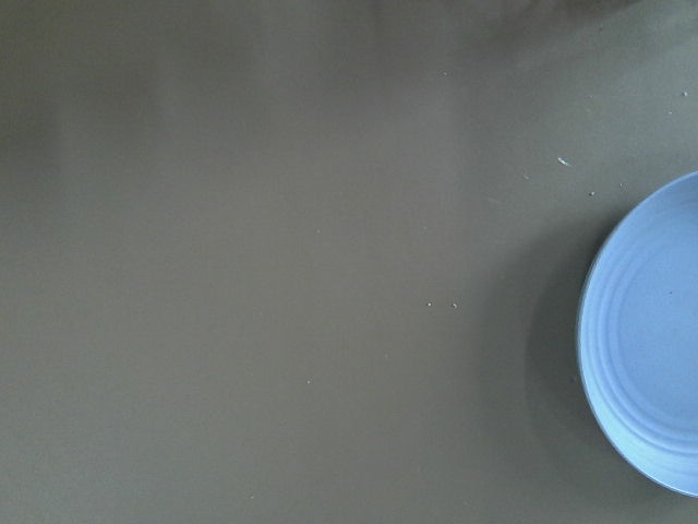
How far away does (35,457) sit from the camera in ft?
1.038

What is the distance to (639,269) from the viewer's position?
13.84 inches

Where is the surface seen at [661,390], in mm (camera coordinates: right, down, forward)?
(219, 88, 355)

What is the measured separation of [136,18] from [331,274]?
0.659ft

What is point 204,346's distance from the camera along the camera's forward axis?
1.068 ft

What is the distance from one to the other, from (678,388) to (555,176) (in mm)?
174

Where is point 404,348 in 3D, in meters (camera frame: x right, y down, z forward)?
(0.036, 0.056, 0.339)

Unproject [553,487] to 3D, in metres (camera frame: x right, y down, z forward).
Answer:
(0.143, 0.155, 0.354)

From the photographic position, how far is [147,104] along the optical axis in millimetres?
317

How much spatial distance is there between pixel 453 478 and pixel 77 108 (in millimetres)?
341

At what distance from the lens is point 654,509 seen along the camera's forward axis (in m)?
0.364

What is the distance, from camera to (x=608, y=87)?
0.350m

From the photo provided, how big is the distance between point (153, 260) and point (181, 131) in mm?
83

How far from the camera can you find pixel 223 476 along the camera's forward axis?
1.079ft

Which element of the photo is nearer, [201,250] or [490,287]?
[201,250]

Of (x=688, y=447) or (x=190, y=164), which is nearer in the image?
(x=190, y=164)

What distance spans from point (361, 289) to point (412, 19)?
18.1 centimetres

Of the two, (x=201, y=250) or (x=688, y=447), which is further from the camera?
(x=688, y=447)

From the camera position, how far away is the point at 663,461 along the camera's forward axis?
1.137ft

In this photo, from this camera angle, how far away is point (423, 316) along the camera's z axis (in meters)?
0.340

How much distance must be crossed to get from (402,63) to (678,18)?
0.201m
